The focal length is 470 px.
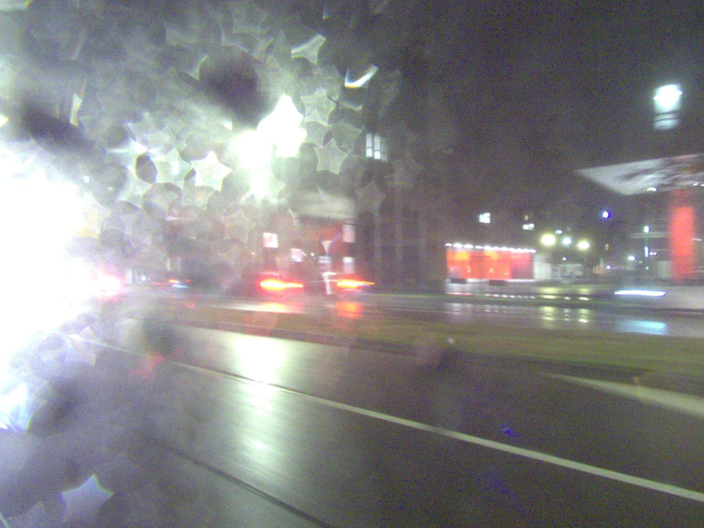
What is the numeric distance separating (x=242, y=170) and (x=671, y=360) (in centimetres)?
4715

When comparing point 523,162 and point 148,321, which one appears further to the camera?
point 523,162

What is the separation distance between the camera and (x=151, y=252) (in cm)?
6268

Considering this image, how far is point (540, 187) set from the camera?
2168cm

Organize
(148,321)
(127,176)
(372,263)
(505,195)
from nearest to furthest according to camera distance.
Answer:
1. (148,321)
2. (505,195)
3. (127,176)
4. (372,263)

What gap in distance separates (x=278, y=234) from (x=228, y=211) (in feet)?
19.6

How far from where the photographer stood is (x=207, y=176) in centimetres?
5367

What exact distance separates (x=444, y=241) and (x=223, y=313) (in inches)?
1802

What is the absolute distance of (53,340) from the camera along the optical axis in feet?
35.7

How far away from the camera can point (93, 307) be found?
61.3 ft

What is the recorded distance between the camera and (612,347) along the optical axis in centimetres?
744

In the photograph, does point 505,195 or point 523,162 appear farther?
point 505,195

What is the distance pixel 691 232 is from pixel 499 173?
1968cm

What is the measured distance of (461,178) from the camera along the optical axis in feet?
86.9

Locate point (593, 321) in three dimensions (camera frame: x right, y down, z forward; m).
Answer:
(6.81, 1.59, 13.14)

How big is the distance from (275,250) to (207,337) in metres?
40.1

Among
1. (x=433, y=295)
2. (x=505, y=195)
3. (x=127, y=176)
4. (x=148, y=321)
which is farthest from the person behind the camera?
(x=127, y=176)

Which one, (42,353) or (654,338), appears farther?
(42,353)

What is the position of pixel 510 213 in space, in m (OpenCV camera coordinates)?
(8.60, -2.64, 25.39)

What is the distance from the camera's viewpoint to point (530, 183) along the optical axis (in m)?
23.8

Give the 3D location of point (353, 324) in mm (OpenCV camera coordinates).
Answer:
(41, 1410, 11341)

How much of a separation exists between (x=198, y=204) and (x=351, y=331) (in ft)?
125

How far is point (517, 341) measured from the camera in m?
8.32
